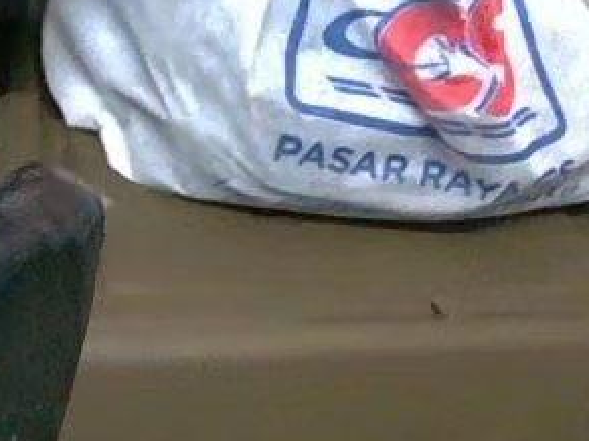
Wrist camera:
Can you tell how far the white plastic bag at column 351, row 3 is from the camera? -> Around 0.40 m.
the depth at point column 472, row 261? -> Somewhere near 0.42 m.
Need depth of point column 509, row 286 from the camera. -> 0.40 m.
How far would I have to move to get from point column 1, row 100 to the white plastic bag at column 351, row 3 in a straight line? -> My estimate is 0.20 m.
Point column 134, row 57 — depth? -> 0.43 m, roughly.
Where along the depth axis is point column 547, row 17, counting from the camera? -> That's 0.42 m.
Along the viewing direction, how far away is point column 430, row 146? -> Looks like 0.42 m.
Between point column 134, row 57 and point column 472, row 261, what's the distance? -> Close to 0.20 m.
